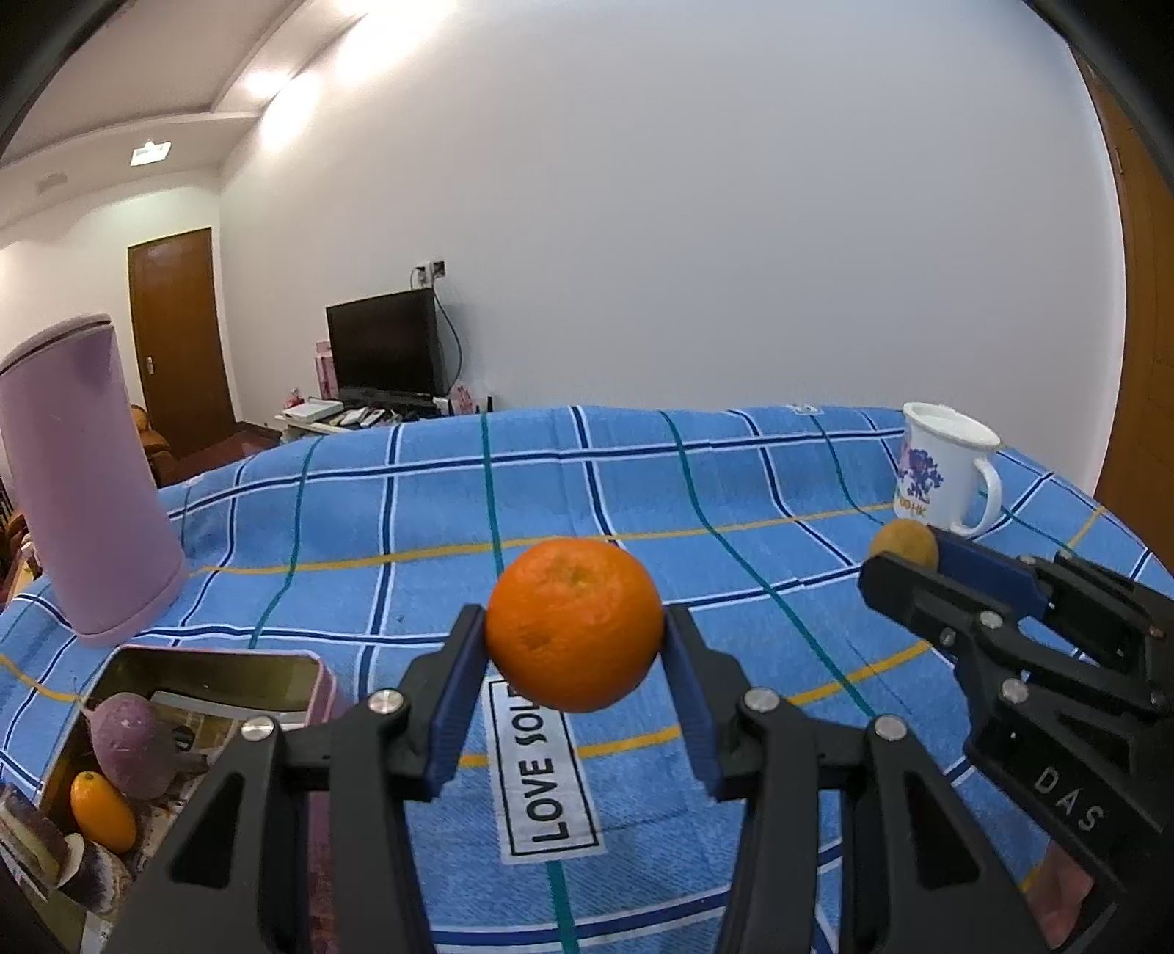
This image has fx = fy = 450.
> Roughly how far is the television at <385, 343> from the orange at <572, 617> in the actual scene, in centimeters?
194.3 cm.
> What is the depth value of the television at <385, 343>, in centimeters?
171.8 cm.
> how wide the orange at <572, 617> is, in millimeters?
44 mm.
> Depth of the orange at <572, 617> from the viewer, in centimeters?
10.0 cm.
